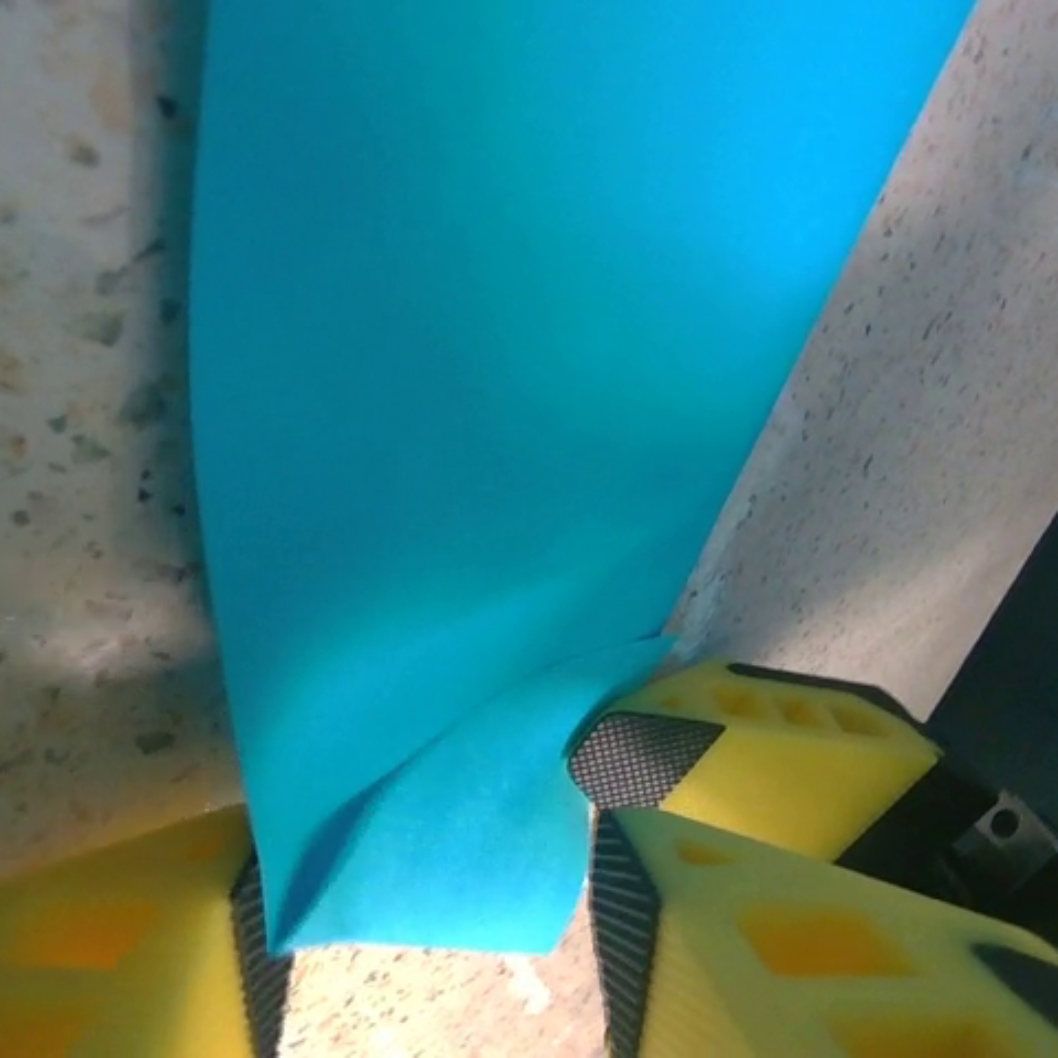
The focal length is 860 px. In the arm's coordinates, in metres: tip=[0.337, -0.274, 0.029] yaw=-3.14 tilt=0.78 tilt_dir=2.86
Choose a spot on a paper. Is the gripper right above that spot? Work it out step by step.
Paper: at (519, 243)
Where the gripper would land: (357, 757)
Offset right in the image ≈ 0.024 m
Offset up in the image ≈ 0.056 m
Image right, in the arm's axes = (cos(yaw), sin(yaw)) = (cos(-3.14), sin(-3.14)) = (-1.000, -0.002)
Image up, in the arm's axes = (-sin(yaw), cos(yaw)) = (0.002, -1.000)
Move = offset right × image right + offset up × image up = 0.024 × (-1.000, -0.002) + 0.056 × (0.002, -1.000) = (-0.024, -0.056) m
Goal = tip + move = (0.337, -0.274) + (-0.024, -0.056) = (0.313, -0.330) m
Length of the move = √((-0.024)² + (-0.056)²) = 0.061 m
Lined up (within 0.02 m)? 0.061 ≥ 0.02, so no
